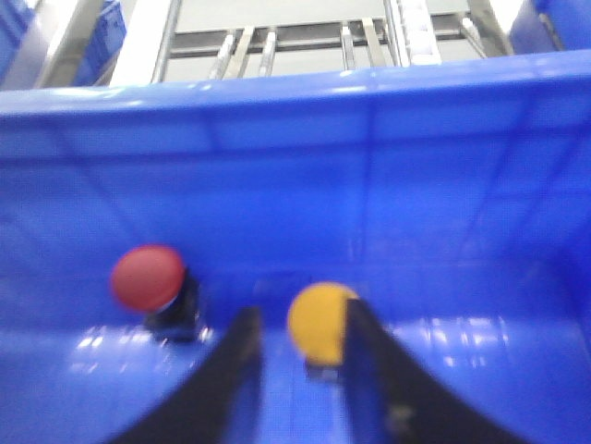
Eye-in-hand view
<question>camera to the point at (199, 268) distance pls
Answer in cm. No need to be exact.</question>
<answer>about 30 centimeters</answer>
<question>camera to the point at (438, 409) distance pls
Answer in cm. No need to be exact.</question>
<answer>about 7 centimeters</answer>
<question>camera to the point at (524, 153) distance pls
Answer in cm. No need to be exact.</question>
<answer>about 21 centimeters</answer>
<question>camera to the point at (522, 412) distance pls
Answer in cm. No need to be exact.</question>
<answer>about 25 centimeters</answer>
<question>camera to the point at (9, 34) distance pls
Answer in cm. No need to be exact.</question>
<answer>about 46 centimeters</answer>
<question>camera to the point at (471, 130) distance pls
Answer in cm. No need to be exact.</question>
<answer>about 20 centimeters</answer>
